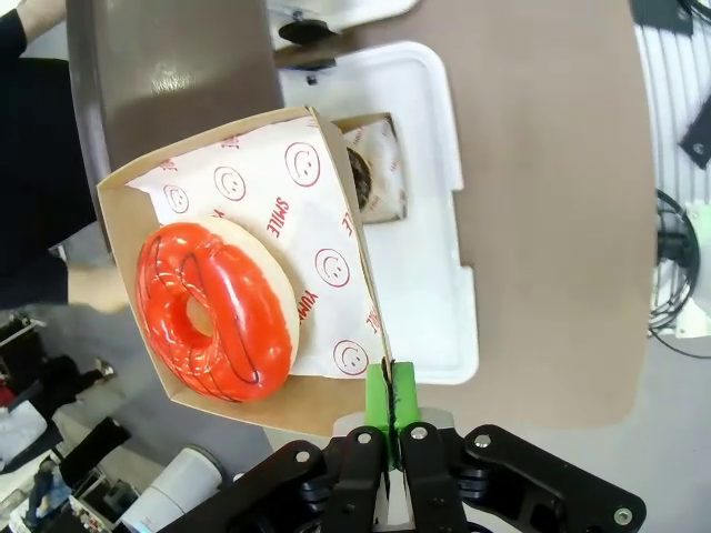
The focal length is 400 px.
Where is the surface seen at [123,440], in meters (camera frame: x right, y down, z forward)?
(-2.329, 1.700, 3.356)

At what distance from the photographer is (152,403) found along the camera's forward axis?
110.79 inches

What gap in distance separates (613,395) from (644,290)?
17.7 centimetres

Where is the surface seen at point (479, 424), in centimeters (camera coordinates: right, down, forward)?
(20.5, 25.1, 61.0)

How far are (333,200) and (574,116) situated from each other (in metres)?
0.387

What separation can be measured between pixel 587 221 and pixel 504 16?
0.264m

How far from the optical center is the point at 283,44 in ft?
1.535

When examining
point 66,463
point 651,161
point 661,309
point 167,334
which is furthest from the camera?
point 66,463

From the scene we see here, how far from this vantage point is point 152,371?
2584 millimetres

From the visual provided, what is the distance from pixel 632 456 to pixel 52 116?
197.2cm

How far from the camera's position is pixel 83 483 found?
396.0cm

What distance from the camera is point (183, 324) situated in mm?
179

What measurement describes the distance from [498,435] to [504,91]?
16.69 inches

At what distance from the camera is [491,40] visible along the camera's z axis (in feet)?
1.292

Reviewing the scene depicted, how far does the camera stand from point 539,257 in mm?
474

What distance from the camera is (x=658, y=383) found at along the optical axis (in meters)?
1.045

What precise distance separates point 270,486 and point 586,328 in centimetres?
51.8

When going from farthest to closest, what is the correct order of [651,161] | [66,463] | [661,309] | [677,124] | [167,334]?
[66,463] > [661,309] > [677,124] > [651,161] > [167,334]

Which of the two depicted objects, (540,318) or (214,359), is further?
(540,318)

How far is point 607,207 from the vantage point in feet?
1.369

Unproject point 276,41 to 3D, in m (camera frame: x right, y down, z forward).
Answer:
(-0.104, -0.304, 0.466)

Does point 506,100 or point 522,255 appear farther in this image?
point 522,255

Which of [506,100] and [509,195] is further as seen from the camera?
[509,195]
